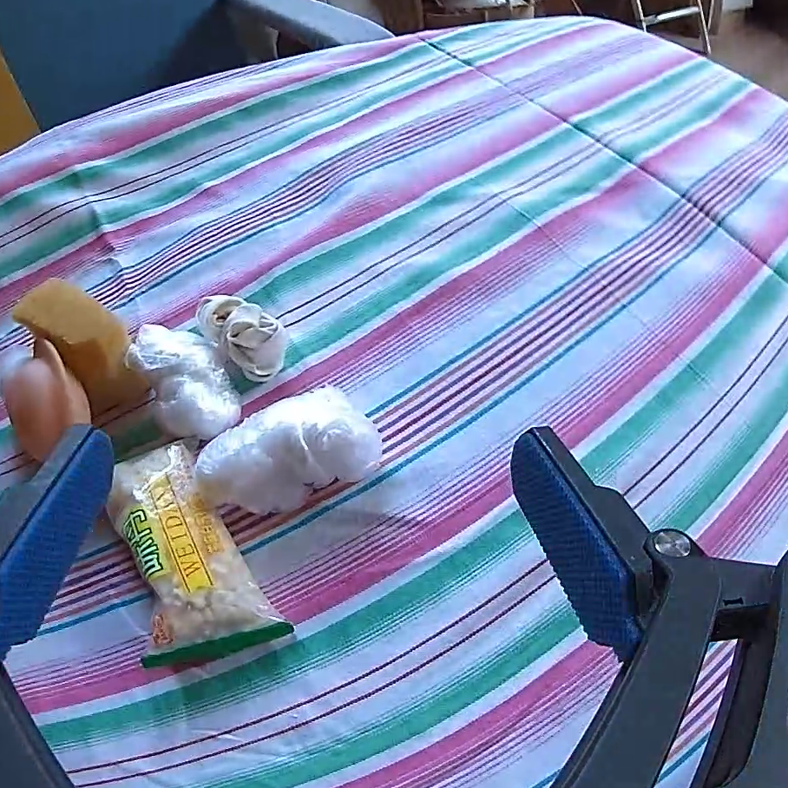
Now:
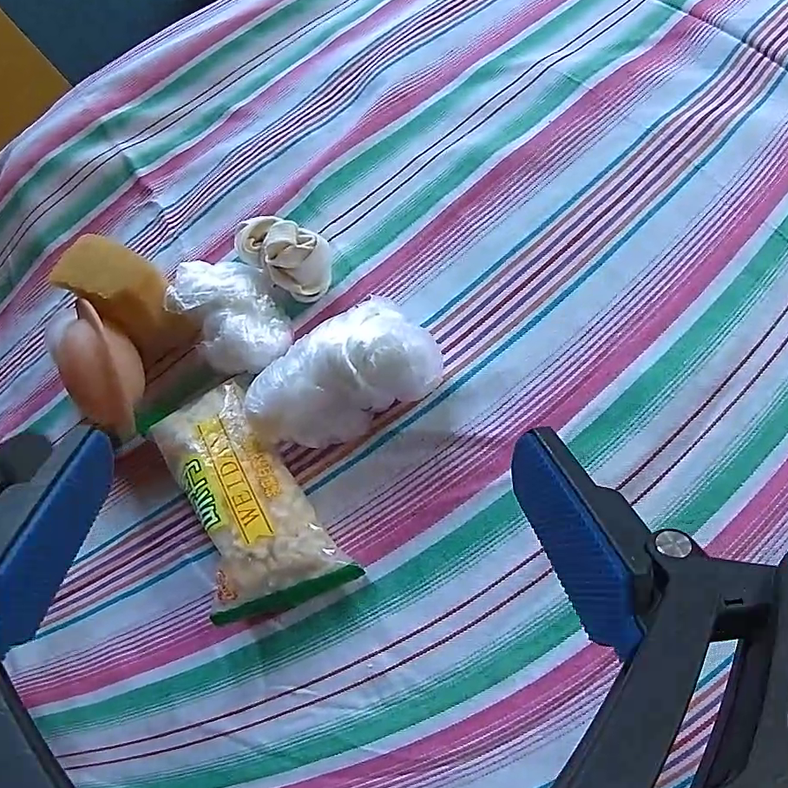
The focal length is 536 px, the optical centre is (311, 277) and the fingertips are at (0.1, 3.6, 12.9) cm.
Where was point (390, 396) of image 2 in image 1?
[331, 474]
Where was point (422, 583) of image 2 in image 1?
[347, 643]
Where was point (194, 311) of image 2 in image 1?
[153, 372]
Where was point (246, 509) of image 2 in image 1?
[189, 561]
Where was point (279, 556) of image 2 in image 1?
[216, 607]
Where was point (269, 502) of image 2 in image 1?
[210, 557]
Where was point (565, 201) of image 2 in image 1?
[503, 323]
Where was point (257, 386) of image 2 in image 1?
[212, 450]
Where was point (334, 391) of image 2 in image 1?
[283, 464]
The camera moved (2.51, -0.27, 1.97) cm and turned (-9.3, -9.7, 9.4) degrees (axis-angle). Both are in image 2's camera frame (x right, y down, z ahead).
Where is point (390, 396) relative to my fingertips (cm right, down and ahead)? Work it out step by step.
In image 1: (331, 474)
Lens distortion: small
Corrected for the turn = (331, 474) rotated by (9.3, 9.7, -9.4) degrees = (445, 371)
Disparity in x = 445 - 390 = 55 px
Pixels from centre = 445 - 311 = 134 px
Depth = (focal length * move right - pixels from centre * move ahead) / disparity = (536 * 2.51 - 134 * 1.97) / 55 = (1345.36 - 263.98) / 55 = 1081.38 / 55 = 19.7 cm
Right of the camera = (x - centre x) * depth / focal length = (390 - 311) * 19.7 / 536 = 2.9 cm
Down from the camera = (y - centre y) * depth / focal length = (396 - 277) * 19.7 / 536 = 4.4 cm
Offset = (right, down, depth) - fingertips = (2.9, 4.4, 19.7) - (0.1, 3.6, 12.9) = (2.8, 0.8, 6.8) cm
Between the fingers? no
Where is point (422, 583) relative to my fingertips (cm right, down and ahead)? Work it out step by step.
In image 1: (347, 643)
Lens distortion: too large to triangulate
Estimated depth ~ 16.3 cm
Right of the camera ~ 3.9 cm
Down from the camera ~ 10.7 cm
Offset = (right, down, depth) - fingertips = (3.9, 10.7, 16.3) - (0.1, 3.6, 12.9) = (3.8, 7.1, 3.4) cm
Between the fingers? no
